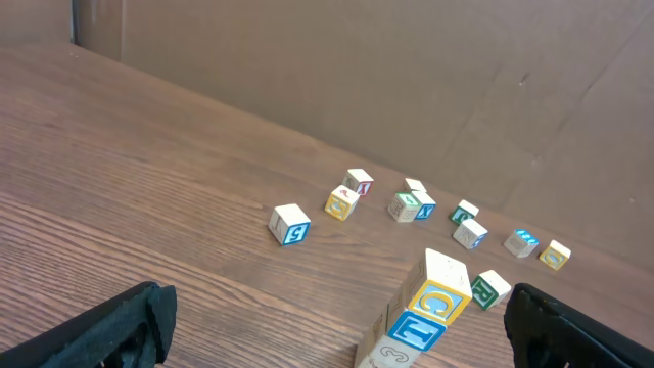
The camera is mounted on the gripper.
**Question:** whats closer to the camera the spot at pixel (353, 270) or the spot at pixel (234, 346)
**Answer:** The spot at pixel (234, 346)

**Question:** whats closer to the camera the spot at pixel (279, 277) or the spot at pixel (628, 194)
**Answer:** The spot at pixel (279, 277)

**Question:** whats closer to the camera the spot at pixel (536, 301) or the spot at pixel (429, 342)
**Answer:** The spot at pixel (536, 301)

**Question:** Quick one: depth of the spot at pixel (149, 152)?
**Answer:** 40.7 cm

**Question:** need distance the spot at pixel (536, 301) to the spot at pixel (628, 194)
**Answer:** 71.4 cm

**Question:** What's the length of the vector from the spot at pixel (353, 270) to the spot at pixel (234, 346)?
**Answer:** 15.1 cm

**Question:** Calculate the distance from the spot at pixel (429, 342) to the spot at pixel (149, 152).
**Answer:** 37.3 cm

